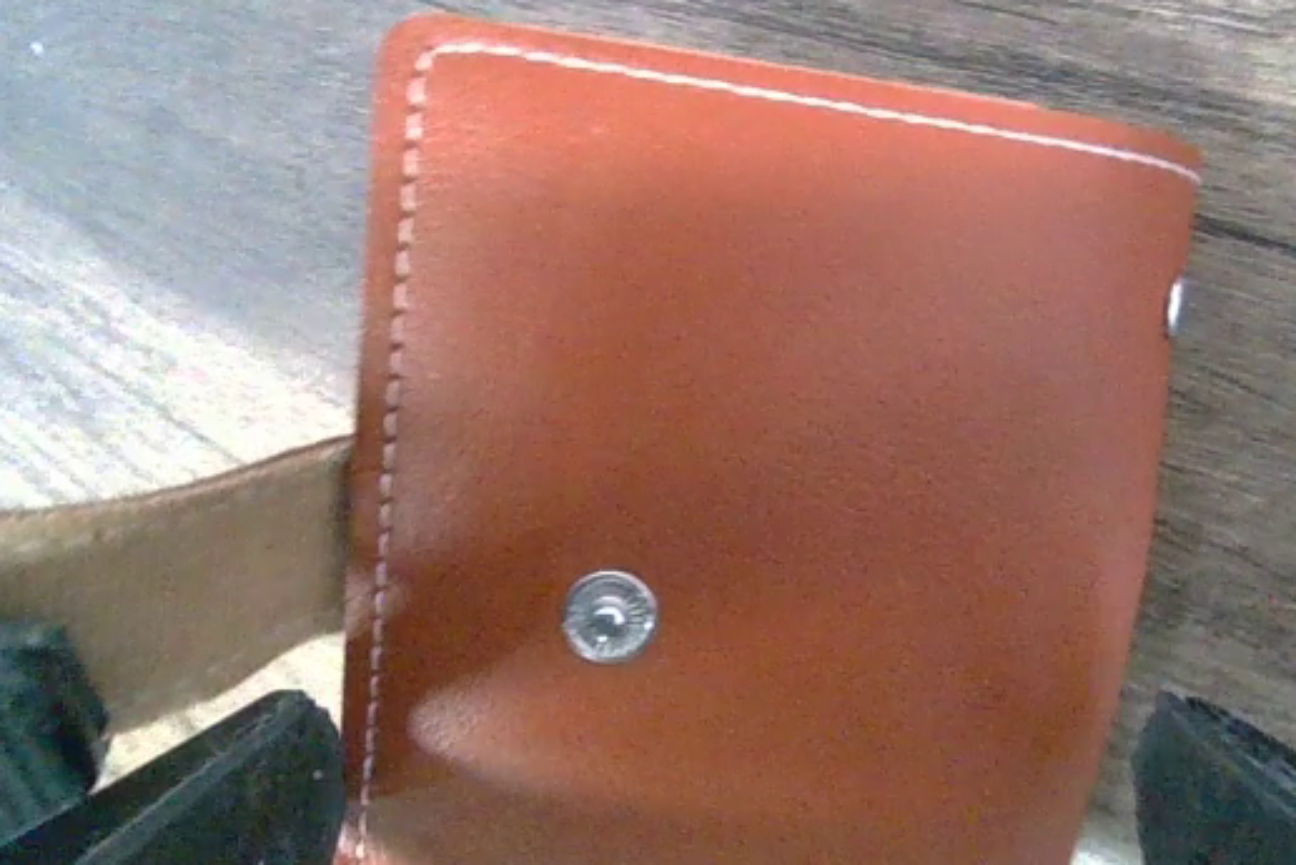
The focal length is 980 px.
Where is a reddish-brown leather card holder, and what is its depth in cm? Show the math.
Location: (790, 347)
Endpoints: (353, 505), (1143, 560)
Apparent span = √((1143 − 353)² + (560 − 505)²) = 792 px
Real span ≈ 7.7 cm
Depth = focal length × real span ÷ apparent span = 980 × 7.7 ÷ 792 = 9.5 cm
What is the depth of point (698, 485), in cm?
9.0
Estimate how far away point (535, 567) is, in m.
0.09
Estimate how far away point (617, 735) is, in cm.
9.5
